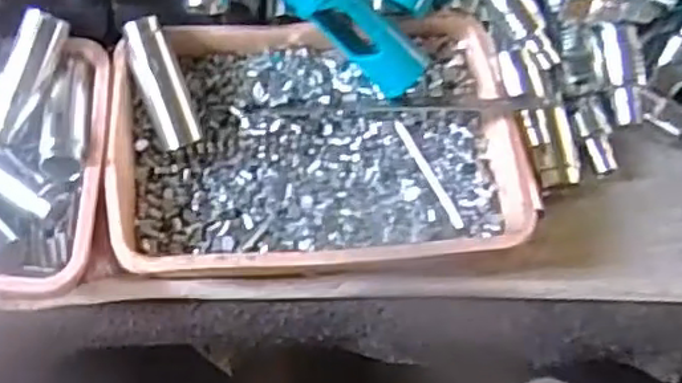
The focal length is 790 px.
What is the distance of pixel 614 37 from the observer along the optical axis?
1.459 feet

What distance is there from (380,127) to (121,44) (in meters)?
0.145

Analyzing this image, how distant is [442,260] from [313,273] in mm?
63

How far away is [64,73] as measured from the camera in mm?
399

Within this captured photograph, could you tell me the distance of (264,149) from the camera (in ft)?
1.367

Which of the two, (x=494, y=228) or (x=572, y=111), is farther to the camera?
(x=572, y=111)

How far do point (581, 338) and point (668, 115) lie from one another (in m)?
0.131

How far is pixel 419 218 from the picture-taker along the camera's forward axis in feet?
1.339

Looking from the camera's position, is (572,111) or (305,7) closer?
(305,7)

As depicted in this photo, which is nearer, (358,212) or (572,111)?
(358,212)

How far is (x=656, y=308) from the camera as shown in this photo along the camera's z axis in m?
0.425

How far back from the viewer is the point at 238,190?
0.408m

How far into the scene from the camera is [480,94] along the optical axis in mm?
434

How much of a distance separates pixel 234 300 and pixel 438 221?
10.8cm

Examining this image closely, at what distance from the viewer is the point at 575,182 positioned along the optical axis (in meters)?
0.435

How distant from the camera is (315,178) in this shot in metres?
0.412

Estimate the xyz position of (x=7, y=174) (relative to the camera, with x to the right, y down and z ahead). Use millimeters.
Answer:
(-165, -8, 371)

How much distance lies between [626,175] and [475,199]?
0.303 ft

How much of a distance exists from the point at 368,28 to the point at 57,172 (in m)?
0.173

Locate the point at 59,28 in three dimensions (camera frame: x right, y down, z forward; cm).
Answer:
(-14.4, -8.3, 38.3)

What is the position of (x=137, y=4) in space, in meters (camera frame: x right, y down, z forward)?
(-0.110, -0.101, 0.411)
